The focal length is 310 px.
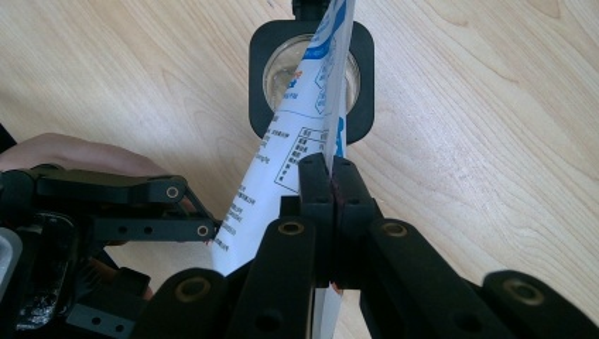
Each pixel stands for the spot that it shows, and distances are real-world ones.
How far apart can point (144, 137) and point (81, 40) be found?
10.2 centimetres

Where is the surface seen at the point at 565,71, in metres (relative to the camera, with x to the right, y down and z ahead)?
(0.224, -0.082, 0.256)

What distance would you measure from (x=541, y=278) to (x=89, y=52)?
431 millimetres

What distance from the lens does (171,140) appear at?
26.2 cm

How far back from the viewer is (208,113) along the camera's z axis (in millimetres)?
262

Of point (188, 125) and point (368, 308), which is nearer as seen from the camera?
point (368, 308)

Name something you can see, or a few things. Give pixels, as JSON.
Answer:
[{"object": "glass jar", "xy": [284, 72]}]

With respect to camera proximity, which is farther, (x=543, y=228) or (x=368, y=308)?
(x=543, y=228)

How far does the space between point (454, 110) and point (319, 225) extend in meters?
0.226

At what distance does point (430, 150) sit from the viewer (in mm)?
258

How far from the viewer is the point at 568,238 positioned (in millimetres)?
256

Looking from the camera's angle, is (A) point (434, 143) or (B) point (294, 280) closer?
(B) point (294, 280)

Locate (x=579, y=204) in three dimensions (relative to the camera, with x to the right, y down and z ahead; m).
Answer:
(0.236, 0.029, 0.256)

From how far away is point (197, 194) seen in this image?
26.2 centimetres

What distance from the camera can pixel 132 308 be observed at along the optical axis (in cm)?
14.7

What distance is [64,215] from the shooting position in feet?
0.406

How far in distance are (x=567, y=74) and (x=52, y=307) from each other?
1.236 ft

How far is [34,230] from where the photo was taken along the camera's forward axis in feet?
0.398
